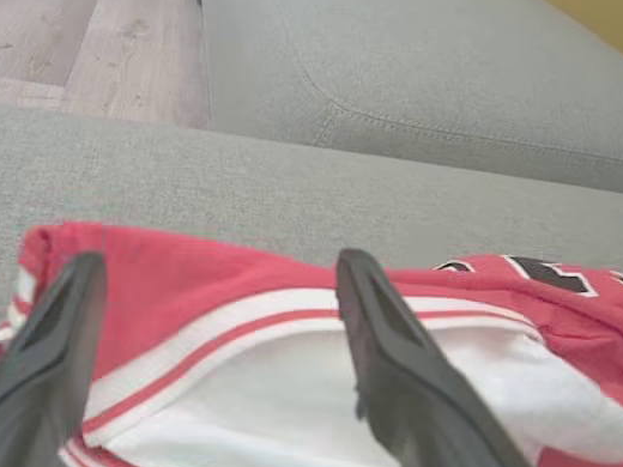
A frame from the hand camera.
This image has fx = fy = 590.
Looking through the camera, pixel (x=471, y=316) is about 19.1 centimetres away.
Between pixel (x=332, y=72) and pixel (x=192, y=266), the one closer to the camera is pixel (x=192, y=266).
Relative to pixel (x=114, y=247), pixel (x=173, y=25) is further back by 130.4 centimetres.
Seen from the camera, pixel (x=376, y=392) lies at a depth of 8.6 centimetres.
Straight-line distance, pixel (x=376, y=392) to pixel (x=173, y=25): 154.8 centimetres.
